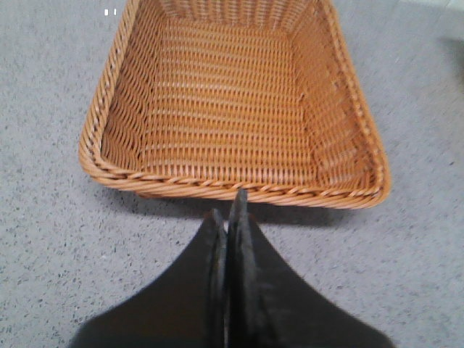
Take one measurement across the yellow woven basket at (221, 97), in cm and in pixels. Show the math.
Real span ≈ 24.6 cm
Edges: (91, 104), (365, 104)
Apparent span = 365 - 91 = 274 px
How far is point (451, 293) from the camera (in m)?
0.306
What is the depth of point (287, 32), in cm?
49.0
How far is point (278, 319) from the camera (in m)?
0.061
